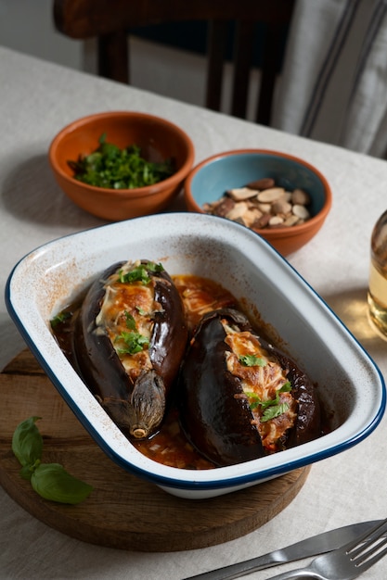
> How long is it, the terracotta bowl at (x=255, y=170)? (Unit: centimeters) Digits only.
13.1
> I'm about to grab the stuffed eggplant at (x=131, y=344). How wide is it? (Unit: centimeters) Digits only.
7.8
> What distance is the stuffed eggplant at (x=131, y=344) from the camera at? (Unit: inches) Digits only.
30.6
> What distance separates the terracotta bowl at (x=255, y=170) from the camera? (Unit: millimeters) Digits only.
1043
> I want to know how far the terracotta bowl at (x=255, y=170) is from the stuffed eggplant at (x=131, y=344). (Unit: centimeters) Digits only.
32.1
